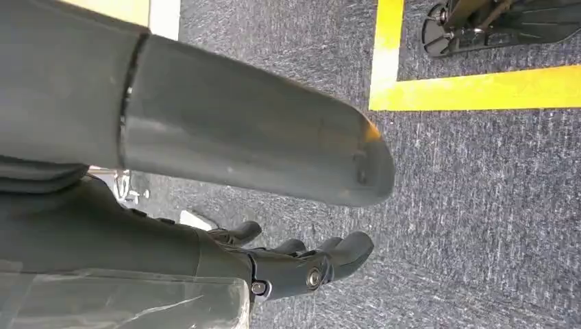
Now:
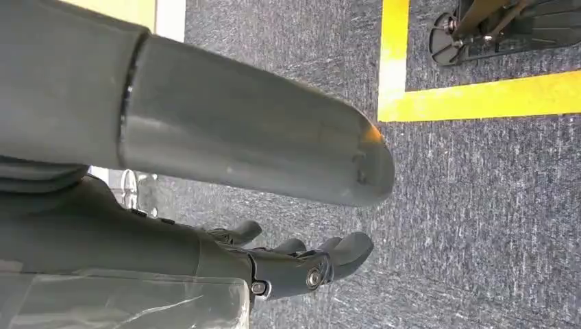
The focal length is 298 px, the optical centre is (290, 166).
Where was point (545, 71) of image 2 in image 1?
[530, 66]
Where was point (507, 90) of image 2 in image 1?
[494, 83]
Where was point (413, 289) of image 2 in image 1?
[395, 273]
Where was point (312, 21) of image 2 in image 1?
[308, 6]
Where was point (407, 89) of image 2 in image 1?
[398, 78]
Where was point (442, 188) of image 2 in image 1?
[427, 176]
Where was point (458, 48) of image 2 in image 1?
[449, 39]
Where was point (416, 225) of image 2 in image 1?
[401, 212]
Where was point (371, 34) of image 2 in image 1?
[366, 22]
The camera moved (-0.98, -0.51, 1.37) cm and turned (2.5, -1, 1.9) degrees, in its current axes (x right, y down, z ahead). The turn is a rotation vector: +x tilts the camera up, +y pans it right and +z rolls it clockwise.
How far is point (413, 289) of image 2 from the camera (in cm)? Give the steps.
Same point in image 1: (395, 273)
Lens distortion: small
Corrected for the turn = (395, 273) rotated by (-2.5, 1, -1.9) degrees = (406, 285)
Shift in x = 406 - 413 = -7 px, too small to triangulate
Depth by eye ≈ 67.2 cm
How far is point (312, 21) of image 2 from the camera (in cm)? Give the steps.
Same point in image 1: (308, 6)
Lens distortion: small
Corrected for the turn = (308, 6) rotated by (-2.5, 1, -1.9) degrees = (308, 22)
Shift in x = 308 - 312 = -4 px, too small to triangulate
Depth by eye ≈ 86.0 cm
